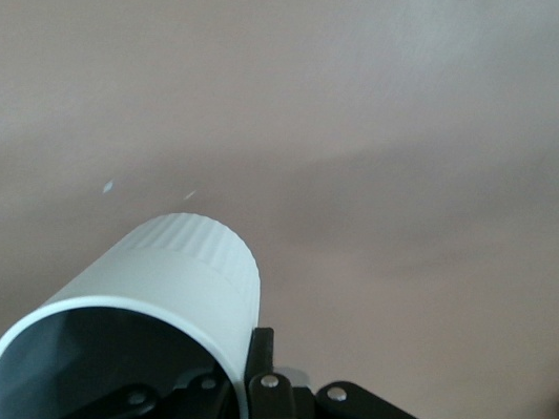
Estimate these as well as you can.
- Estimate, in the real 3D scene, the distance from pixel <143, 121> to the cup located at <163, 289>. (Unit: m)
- Approximately 0.224 meters.
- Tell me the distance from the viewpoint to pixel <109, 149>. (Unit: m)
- Depth: 0.326 meters.
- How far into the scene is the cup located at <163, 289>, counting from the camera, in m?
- The camera is 0.131 meters from the cup located at <163, 289>.
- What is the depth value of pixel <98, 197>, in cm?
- Pixel <98, 197> sits about 33.7 centimeters away.
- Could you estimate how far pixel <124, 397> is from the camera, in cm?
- Depth: 10.9 centimeters.
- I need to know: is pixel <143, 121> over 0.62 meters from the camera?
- No.
